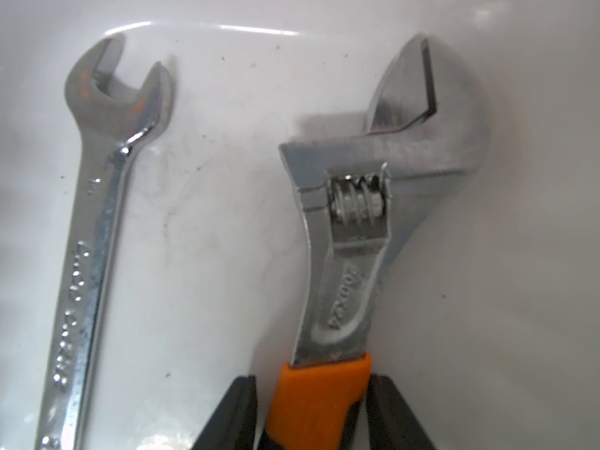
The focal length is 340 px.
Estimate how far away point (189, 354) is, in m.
0.098
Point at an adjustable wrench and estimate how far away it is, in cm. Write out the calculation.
Position in the image: (369, 183)
Endpoints: (266, 422), (431, 37)
Span in pixels = √((431 − 266)² + (422 − 37)²) = 419 px
True span ≈ 10.2 cm
Distance from the camera = focal length × true span / span in pixels = 340 × 10.2 / 419 = 8.3 cm
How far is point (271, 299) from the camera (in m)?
0.098
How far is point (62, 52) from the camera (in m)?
0.100
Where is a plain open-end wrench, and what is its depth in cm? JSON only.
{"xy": [117, 127], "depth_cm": 10.0}
